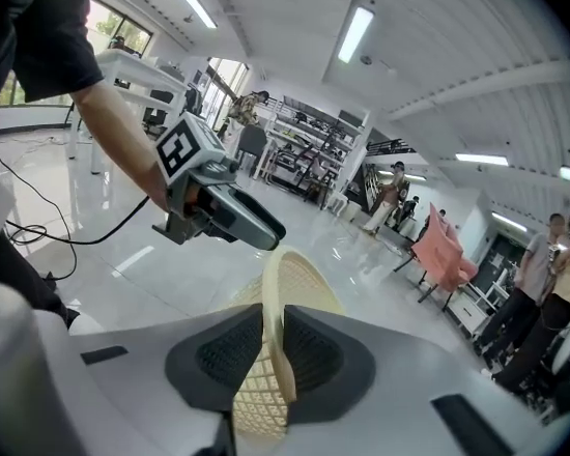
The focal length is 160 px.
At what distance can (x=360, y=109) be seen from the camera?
322.3 cm

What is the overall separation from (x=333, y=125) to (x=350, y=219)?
6.996ft

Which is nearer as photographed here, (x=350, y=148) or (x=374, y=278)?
(x=374, y=278)

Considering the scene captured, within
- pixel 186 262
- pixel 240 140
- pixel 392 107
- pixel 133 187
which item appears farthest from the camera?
pixel 392 107

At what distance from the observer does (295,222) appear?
1508 mm

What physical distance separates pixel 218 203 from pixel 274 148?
3.155 m

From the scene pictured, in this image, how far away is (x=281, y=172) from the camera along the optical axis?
3.415 meters

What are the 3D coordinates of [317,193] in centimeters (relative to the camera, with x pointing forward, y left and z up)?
(328.1, -69.9, 74.2)

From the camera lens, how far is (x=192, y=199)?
17.0 cm

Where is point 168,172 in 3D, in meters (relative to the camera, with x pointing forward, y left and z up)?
(0.152, 0.137, 0.067)

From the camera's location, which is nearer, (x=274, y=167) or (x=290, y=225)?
(x=290, y=225)

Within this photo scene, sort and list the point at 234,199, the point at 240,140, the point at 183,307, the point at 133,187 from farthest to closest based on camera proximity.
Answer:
the point at 240,140 → the point at 133,187 → the point at 183,307 → the point at 234,199

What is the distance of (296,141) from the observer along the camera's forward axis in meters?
3.117

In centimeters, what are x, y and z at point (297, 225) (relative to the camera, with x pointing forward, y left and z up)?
(144.4, -12.0, 2.5)

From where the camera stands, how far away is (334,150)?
3200 mm

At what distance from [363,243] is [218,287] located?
2.088 meters

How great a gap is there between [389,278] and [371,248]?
79.2cm

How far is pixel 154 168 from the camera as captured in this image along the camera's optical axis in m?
0.174

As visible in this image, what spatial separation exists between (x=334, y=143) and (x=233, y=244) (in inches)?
126.01

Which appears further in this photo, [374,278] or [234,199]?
[374,278]

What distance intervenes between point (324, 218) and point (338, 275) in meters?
1.548

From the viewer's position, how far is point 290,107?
3.255 m

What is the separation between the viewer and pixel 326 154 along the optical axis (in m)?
3.153
